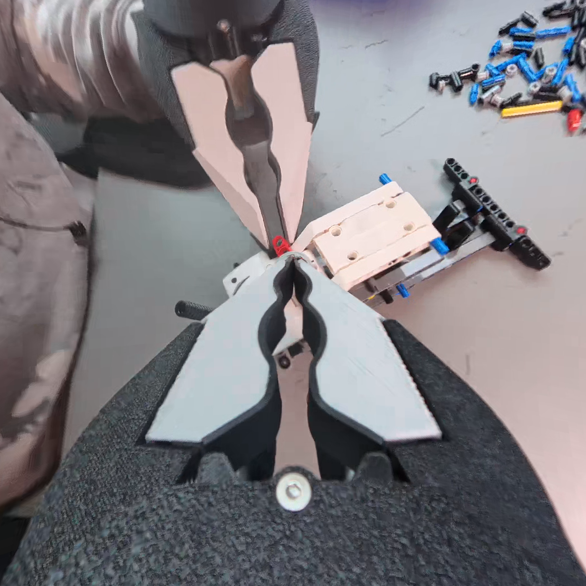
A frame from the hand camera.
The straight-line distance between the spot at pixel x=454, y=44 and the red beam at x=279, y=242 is 26.4 centimeters.
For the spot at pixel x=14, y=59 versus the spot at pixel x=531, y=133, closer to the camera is the spot at pixel x=531, y=133.
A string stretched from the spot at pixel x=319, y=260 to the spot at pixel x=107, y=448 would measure 12.4 centimeters.
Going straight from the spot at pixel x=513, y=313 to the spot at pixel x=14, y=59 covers 48.1 centimeters.
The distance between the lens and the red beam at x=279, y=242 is 17.2 centimeters.
